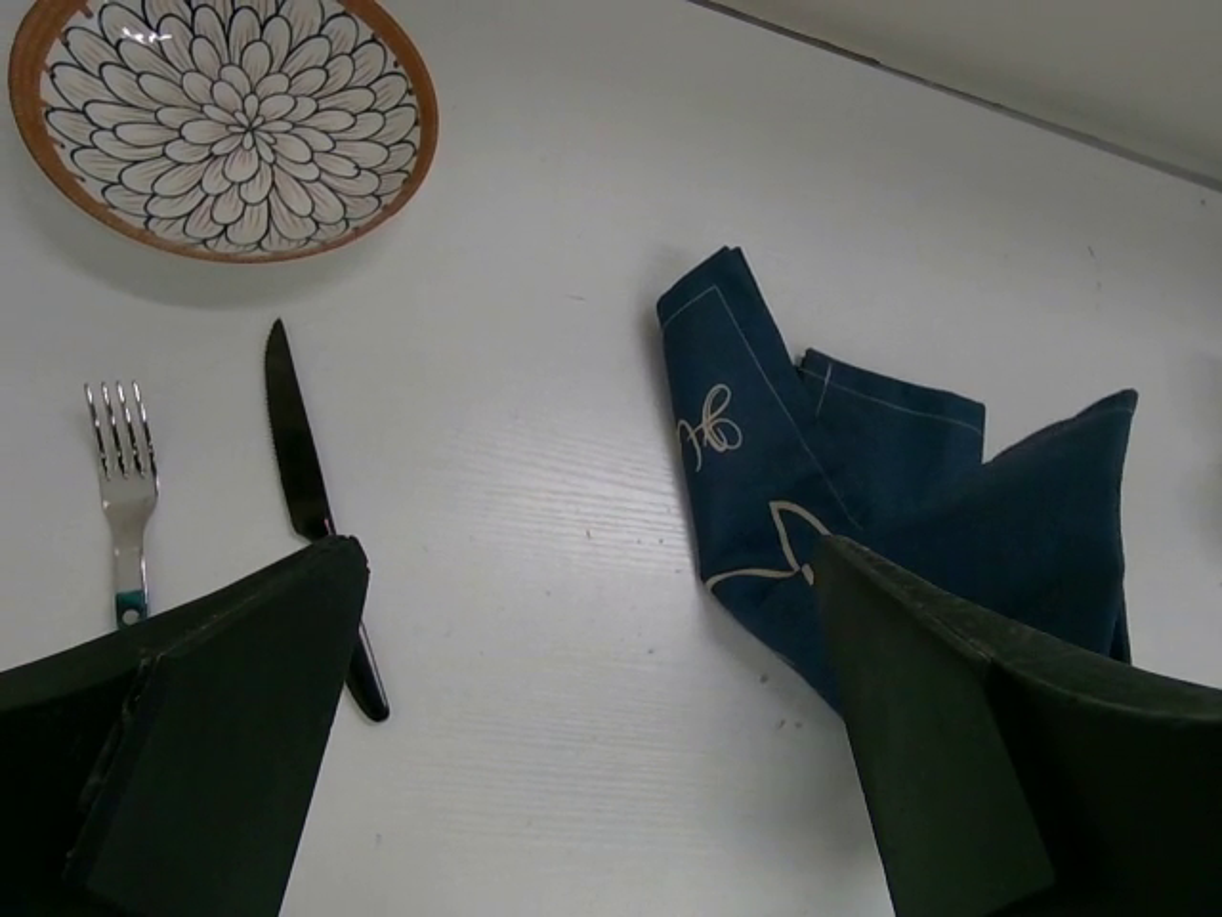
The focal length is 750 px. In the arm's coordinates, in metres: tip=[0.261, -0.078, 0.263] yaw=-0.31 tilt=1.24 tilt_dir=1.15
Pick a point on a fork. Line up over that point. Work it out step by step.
Fork: pixel (125, 444)
Where the gripper would land: (457, 656)
Error right in the image ≈ -0.167 m
Error up in the image ≈ 0.095 m
Image right, in the arm's axes = (cos(yaw), sin(yaw)) = (cos(-0.31), sin(-0.31)) = (0.952, -0.305)
Image up, in the arm's axes = (-sin(yaw), cos(yaw)) = (0.305, 0.952)
Move = error right * image right + error up * image up = -0.167 * (0.952, -0.305) + 0.095 * (0.305, 0.952) = (-0.130, 0.141) m
Target = tip + move = (0.261, -0.078) + (-0.130, 0.141) = (0.131, 0.063) m
Length of the move = sqrt((-0.130)^2 + 0.141^2) = 0.192 m
Lined up already (within 0.02 m)? 0.192 >= 0.02, so no
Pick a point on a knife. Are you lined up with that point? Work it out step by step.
Knife: pixel (302, 486)
Where the gripper would land: (457, 656)
Error right in the image ≈ -0.084 m
Error up in the image ≈ 0.081 m
Image right, in the arm's axes = (cos(yaw), sin(yaw)) = (cos(-0.31), sin(-0.31)) = (0.952, -0.305)
Image up, in the arm's axes = (-sin(yaw), cos(yaw)) = (0.305, 0.952)
Move = error right * image right + error up * image up = -0.084 * (0.952, -0.305) + 0.081 * (0.305, 0.952) = (-0.055, 0.103) m
Target = tip + move = (0.261, -0.078) + (-0.055, 0.103) = (0.206, 0.025) m
Length of the move = sqrt((-0.055)^2 + 0.103^2) = 0.117 m
Lined up (within 0.02 m)? 0.117 >= 0.02, so no
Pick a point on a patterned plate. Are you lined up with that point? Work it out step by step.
Patterned plate: pixel (218, 128)
Where the gripper would land: (457, 656)
Error right in the image ≈ -0.151 m
Error up in the image ≈ 0.279 m
Image right, in the arm's axes = (cos(yaw), sin(yaw)) = (cos(-0.31), sin(-0.31)) = (0.952, -0.305)
Image up, in the arm's axes = (-sin(yaw), cos(yaw)) = (0.305, 0.952)
Move = error right * image right + error up * image up = -0.151 * (0.952, -0.305) + 0.279 * (0.305, 0.952) = (-0.059, 0.312) m
Target = tip + move = (0.261, -0.078) + (-0.059, 0.312) = (0.202, 0.234) m
Length of the move = sqrt((-0.059)^2 + 0.312^2) = 0.318 m
Lined up (within 0.02 m)? 0.318 >= 0.02, so no
